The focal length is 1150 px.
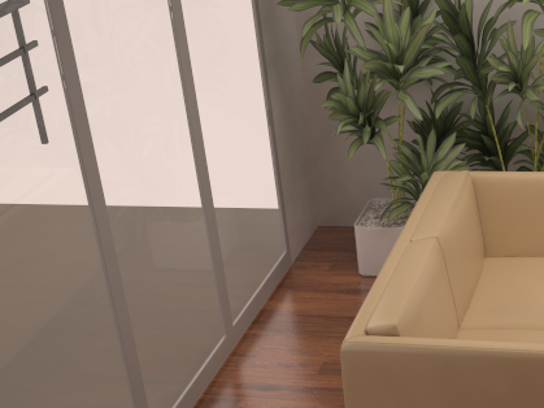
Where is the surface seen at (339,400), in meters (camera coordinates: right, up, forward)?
(0.32, -0.93, 5.35)

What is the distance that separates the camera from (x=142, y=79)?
16.3 ft

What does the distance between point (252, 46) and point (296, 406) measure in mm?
1963

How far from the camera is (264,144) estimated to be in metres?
6.36

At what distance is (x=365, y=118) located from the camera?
242 inches

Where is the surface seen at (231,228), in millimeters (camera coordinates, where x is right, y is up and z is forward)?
(-203, -127, 5913)

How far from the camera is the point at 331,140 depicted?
23.2 ft

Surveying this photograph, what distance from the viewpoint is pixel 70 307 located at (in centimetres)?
437

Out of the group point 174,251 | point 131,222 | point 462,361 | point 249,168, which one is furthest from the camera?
point 249,168

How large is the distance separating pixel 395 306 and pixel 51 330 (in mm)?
1288

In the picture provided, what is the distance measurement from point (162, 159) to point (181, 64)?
469 mm

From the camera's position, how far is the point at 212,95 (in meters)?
5.67

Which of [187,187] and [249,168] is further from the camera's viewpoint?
[249,168]

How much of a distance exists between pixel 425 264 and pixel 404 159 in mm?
1650

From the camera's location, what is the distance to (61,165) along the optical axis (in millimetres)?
4326

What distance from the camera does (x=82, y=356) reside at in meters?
4.45

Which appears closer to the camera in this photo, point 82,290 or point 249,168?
point 82,290

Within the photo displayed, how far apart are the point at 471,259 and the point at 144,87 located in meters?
1.66

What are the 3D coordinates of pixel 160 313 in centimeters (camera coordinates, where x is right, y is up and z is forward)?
(-49, -49, 511)

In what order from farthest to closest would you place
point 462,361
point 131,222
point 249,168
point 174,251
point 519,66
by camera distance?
1. point 249,168
2. point 519,66
3. point 174,251
4. point 131,222
5. point 462,361

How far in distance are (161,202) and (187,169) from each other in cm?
32

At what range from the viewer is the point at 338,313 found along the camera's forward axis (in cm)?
618
